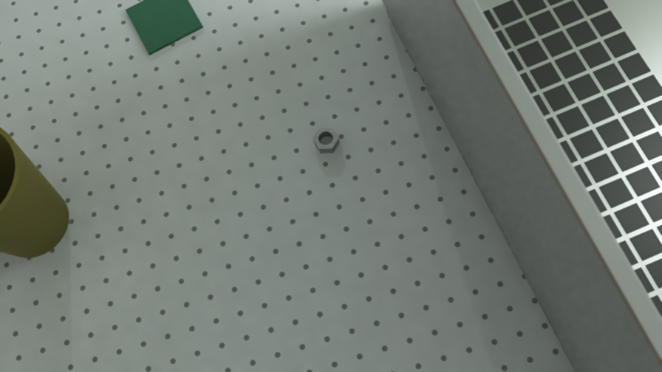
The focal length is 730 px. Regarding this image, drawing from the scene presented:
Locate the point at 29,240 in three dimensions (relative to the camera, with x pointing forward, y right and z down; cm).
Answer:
(47.5, -19.8, 3.6)

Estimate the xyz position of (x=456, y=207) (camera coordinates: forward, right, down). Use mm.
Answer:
(490, 85, 14)

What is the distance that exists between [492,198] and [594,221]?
20.0 centimetres

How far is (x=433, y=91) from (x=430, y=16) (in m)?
0.14

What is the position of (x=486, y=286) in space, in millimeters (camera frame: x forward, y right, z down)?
(469, 101, 65)

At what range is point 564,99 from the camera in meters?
0.49

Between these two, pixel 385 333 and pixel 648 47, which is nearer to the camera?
pixel 385 333

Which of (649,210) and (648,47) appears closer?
(649,210)

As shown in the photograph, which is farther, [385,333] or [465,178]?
[465,178]

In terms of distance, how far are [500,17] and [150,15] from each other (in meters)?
0.27

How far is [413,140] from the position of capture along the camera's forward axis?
1.674ft

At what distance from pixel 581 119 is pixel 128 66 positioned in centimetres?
33.4

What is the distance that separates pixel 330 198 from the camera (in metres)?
0.50

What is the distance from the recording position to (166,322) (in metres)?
0.48

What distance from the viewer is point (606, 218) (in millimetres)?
464

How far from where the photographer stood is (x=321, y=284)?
1.577 feet

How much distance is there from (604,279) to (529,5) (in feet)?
1.05

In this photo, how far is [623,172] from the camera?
1.556ft

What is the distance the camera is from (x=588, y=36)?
510mm

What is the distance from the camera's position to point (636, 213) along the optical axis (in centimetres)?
46.3

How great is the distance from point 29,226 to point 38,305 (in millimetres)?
66
